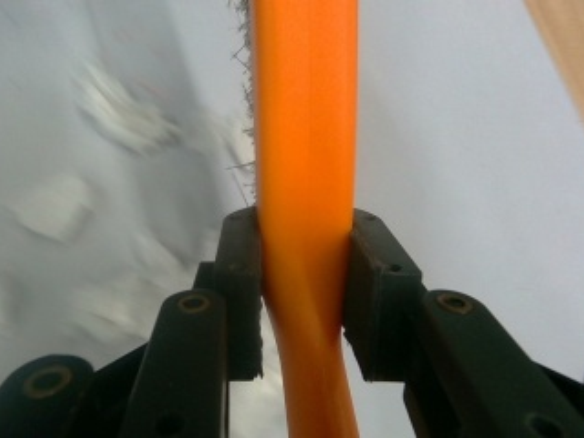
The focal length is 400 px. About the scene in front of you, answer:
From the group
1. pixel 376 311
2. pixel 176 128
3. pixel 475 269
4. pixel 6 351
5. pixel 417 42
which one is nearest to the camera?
pixel 376 311

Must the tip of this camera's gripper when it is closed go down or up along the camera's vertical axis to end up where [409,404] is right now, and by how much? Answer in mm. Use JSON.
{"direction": "down", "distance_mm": 29}

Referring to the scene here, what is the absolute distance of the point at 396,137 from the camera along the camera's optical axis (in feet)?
0.83

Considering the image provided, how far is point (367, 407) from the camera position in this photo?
0.701ft

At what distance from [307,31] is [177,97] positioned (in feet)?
0.55

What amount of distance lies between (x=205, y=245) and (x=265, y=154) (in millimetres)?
137

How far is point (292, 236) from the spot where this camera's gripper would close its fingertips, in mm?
24

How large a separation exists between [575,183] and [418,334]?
10.73 inches

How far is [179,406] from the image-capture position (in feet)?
0.16

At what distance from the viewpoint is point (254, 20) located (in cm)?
8.0

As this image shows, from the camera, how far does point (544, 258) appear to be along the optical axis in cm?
26.4

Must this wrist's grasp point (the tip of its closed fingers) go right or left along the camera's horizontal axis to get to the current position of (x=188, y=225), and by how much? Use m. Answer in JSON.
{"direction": "left", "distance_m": 0.057}

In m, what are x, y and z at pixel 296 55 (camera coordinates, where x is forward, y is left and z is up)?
(0.080, -0.001, 0.033)

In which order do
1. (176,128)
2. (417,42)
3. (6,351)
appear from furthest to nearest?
(417,42) > (176,128) > (6,351)

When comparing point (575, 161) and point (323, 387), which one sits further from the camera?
point (575, 161)

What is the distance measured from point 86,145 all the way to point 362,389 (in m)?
0.20

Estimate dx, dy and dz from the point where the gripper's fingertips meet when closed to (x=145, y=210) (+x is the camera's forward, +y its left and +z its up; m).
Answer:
(0.097, 0.080, 0.011)

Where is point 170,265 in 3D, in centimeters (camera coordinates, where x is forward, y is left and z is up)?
(20.7, 6.5, -2.5)

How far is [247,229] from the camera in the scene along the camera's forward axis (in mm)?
95

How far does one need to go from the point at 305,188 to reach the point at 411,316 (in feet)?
0.11

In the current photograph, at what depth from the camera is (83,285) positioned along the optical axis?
194mm

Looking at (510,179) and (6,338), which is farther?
(510,179)

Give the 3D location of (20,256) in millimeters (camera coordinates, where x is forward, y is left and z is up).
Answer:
(190, 137, -19)

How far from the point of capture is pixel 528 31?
0.30 metres

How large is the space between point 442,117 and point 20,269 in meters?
0.26

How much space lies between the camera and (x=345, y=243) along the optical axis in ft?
0.30

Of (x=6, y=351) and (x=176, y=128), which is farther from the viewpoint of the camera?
(x=176, y=128)
